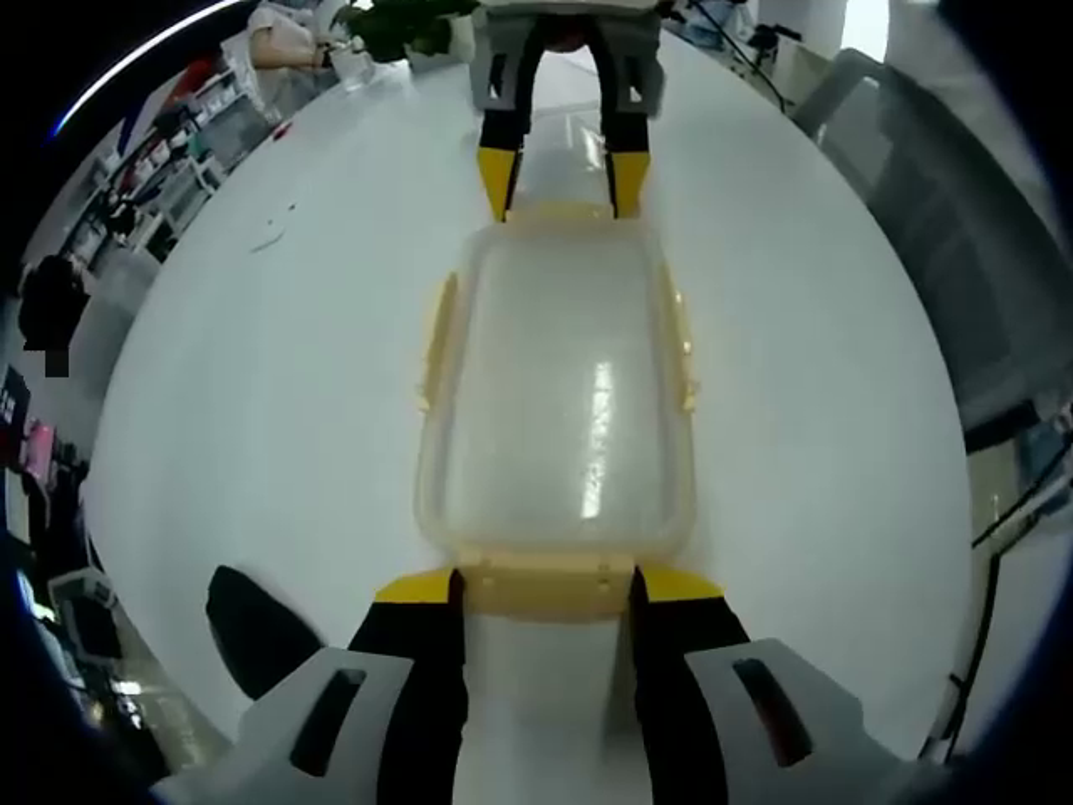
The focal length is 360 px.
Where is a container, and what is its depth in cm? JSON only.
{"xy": [560, 389], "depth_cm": 14.9}
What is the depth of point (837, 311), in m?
0.153
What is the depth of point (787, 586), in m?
0.109
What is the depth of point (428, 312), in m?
0.178
